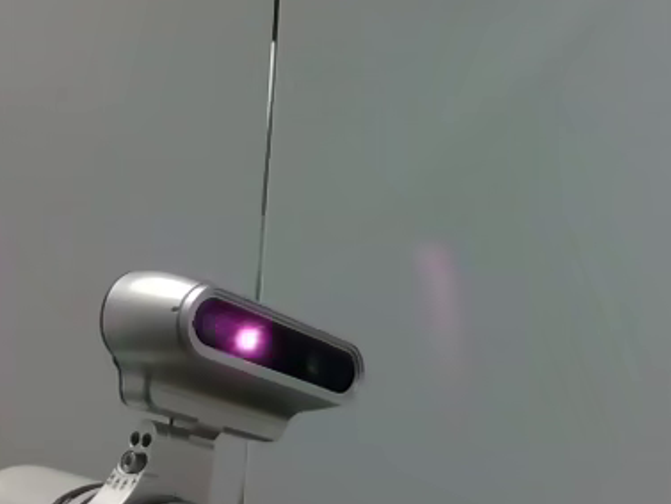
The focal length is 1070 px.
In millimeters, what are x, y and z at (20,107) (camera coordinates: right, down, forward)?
(-209, -96, 752)

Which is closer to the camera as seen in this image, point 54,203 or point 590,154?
point 54,203

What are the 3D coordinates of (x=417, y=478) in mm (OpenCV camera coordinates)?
(57, 159, 750)

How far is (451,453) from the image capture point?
2.506 feet

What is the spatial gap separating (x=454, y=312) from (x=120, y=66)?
297 mm

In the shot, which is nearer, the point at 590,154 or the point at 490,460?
the point at 490,460

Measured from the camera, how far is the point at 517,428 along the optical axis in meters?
0.786

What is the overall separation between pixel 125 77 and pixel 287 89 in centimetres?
11.7

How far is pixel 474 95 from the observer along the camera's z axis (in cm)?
87.0

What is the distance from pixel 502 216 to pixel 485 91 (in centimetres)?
10.7

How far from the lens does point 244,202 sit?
780mm

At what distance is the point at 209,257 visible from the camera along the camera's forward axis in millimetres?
758

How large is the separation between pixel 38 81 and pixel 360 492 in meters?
0.355

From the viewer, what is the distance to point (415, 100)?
851 millimetres

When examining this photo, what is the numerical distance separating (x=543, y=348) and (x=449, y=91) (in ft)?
0.716

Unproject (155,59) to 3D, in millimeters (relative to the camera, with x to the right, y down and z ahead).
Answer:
(-127, -137, 794)

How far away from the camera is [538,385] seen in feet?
2.639

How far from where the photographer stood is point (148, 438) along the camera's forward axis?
417mm

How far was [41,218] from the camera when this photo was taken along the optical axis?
73.3 cm

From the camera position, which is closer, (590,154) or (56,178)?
(56,178)

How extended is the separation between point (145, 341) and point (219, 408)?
0.043 metres
